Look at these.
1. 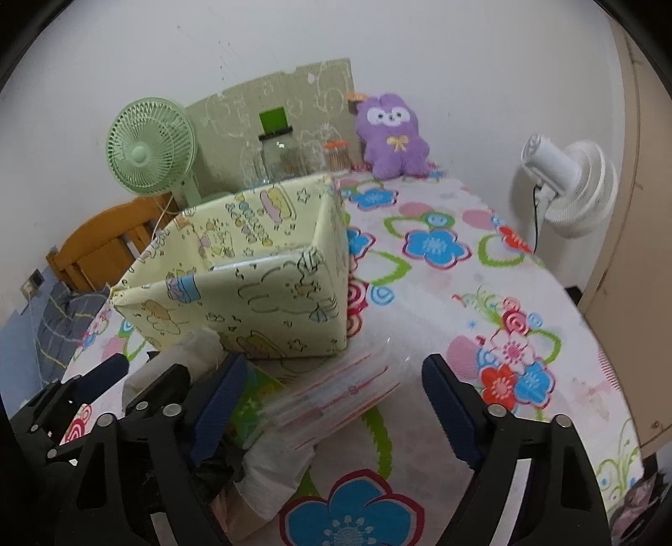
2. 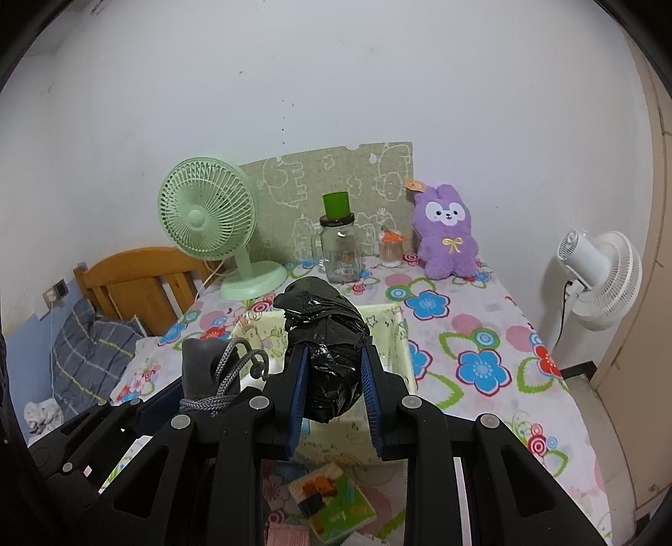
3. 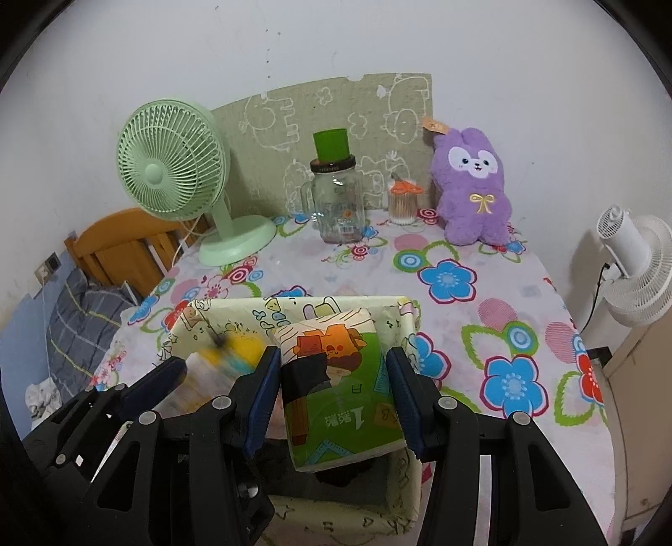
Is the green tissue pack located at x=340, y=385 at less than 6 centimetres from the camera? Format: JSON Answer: {"result": false}
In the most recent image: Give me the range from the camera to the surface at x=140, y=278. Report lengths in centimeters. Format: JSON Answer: {"result_cm": 77.3}
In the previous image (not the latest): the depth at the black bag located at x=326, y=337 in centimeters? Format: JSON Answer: {"result_cm": 11.9}
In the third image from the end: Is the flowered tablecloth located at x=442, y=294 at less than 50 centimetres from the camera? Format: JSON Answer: {"result": true}
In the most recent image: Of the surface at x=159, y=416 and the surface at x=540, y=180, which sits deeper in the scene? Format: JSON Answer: {"result": "surface at x=540, y=180"}
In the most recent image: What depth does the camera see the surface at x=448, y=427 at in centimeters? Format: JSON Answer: {"result_cm": 6.4}
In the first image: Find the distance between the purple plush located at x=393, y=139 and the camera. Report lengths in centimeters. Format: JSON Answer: {"result_cm": 43.8}
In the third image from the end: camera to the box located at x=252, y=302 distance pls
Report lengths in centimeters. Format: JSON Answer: {"result_cm": 16.0}
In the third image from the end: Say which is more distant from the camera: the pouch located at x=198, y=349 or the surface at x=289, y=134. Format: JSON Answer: {"result": "surface at x=289, y=134"}
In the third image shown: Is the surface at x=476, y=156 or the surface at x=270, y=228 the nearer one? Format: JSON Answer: {"result": "surface at x=476, y=156"}
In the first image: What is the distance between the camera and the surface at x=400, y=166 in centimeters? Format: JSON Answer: {"result_cm": 45.8}
